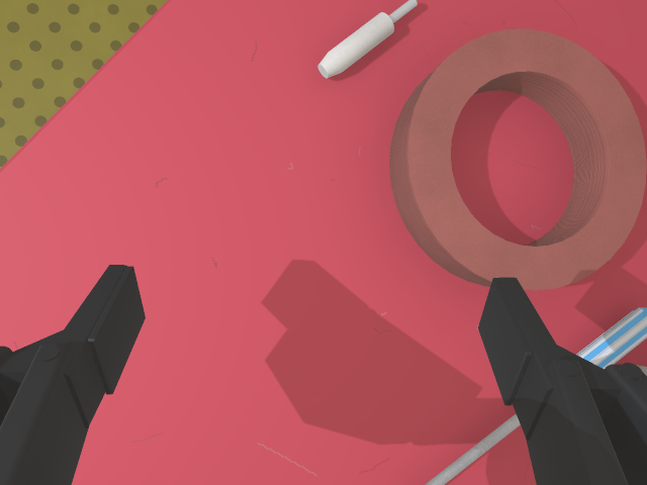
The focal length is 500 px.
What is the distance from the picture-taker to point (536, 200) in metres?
0.24

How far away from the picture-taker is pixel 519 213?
9.33 inches

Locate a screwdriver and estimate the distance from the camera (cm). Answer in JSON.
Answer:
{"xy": [593, 352], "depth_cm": 23.0}

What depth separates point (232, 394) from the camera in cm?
20.8

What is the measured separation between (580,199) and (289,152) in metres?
0.14

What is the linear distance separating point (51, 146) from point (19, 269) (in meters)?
0.05

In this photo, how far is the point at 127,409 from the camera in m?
0.20

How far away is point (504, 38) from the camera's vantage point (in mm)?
213

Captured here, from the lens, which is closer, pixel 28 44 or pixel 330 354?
pixel 330 354

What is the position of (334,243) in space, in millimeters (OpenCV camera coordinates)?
(5, 0, 220)

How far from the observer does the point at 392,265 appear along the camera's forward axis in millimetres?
224

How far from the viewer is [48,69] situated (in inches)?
30.37

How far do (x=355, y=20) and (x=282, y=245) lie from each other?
0.11 meters

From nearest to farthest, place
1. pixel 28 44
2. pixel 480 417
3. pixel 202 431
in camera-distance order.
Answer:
pixel 202 431
pixel 480 417
pixel 28 44

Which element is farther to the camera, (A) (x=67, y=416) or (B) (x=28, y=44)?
(B) (x=28, y=44)

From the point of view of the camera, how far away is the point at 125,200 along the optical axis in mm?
204

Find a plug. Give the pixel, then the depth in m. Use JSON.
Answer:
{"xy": [362, 40], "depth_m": 0.215}

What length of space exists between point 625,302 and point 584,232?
0.06 meters

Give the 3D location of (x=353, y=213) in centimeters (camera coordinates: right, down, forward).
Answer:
(1.3, -1.3, 22.2)
